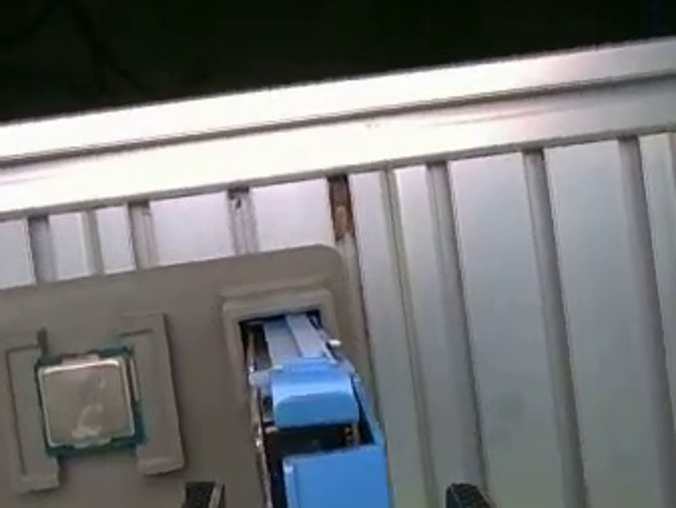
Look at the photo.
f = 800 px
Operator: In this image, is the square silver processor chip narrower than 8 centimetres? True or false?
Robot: True.
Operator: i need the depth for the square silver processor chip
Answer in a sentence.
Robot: The camera's distance to the square silver processor chip comes out to 29.3 centimetres.
